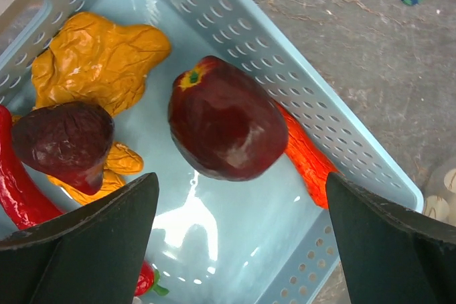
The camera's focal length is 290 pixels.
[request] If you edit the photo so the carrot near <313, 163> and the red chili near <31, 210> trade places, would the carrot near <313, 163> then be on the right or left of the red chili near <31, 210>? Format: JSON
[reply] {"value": "left"}
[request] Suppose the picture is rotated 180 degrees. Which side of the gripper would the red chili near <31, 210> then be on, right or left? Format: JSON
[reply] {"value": "right"}
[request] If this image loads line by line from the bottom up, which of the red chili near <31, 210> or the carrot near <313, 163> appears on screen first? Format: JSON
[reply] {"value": "the red chili"}
